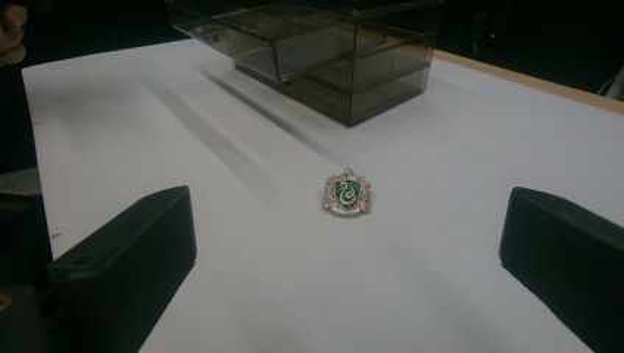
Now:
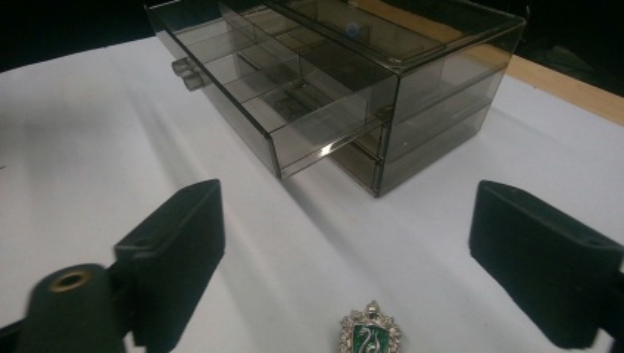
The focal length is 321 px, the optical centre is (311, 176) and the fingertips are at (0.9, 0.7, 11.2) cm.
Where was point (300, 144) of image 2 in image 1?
[293, 61]
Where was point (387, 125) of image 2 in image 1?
[352, 60]
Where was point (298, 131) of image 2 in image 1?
[291, 48]
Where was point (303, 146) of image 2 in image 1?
[295, 63]
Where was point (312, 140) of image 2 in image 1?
[301, 61]
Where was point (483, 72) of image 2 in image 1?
[419, 34]
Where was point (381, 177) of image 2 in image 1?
[351, 106]
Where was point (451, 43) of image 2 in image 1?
[392, 6]
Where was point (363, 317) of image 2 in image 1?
[341, 176]
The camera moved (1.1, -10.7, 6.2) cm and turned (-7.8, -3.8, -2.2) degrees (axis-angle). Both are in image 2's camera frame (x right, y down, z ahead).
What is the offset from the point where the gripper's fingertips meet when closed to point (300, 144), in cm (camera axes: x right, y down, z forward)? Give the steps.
Match in image 1: (293, 61)
Lens distortion: small
Without the rotation = (293, 61) rotated by (7.8, 3.8, 2.2) degrees = (319, 9)
Disparity in y = 9 - 144 = -135 px
Pixels from centre = 9 - 176 = -167 px
Depth = (focal length * move down - pixels from centre * move ahead) / disparity = (321 * (-10.7) - (-167) * 6.2) / (-135) = (-3434.7 - (-1035.4)) / (-135) = -2399.3 / (-135) = 17.8 cm
Right of the camera = (x - centre x) * depth / focal length = (300 - 311) * 17.8 / 321 = -0.6 cm
Down from the camera = (y - centre y) * depth / focal length = (144 - 176) * 17.8 / 321 = -1.8 cm
From the fingertips = (right, down, depth) - fingertips = (-0.6, -1.8, 17.8) - (0.9, 0.7, 11.2) = (-1.5, -2.5, 6.6) cm
Between the fingers? no
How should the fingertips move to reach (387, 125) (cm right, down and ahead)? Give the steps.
Match in image 1: (352, 60)
Lens distortion: small
Without the rotation = (352, 60) rotated by (7.8, 3.8, 2.2) degrees = (383, 8)
Disparity in y = 8 - 125 = -117 px
Pixels from centre = 8 - 176 = -168 px
Depth = (focal length * move down - pixels from centre * move ahead) / disparity = (321 * (-10.7) - (-168) * 6.2) / (-117) = (-3434.7 - (-1041.6)) / (-117) = -2393.1 / (-117) = 20.5 cm
Right of the camera = (x - centre x) * depth / focal length = (387 - 311) * 20.5 / 321 = 4.9 cm
Down from the camera = (y - centre y) * depth / focal length = (125 - 176) * 20.5 / 321 = -3.3 cm
From the fingertips = (right, down, depth) - fingertips = (4.9, -3.3, 20.5) - (0.9, 0.7, 11.2) = (4.0, -4.0, 9.3) cm
Between the fingers? no
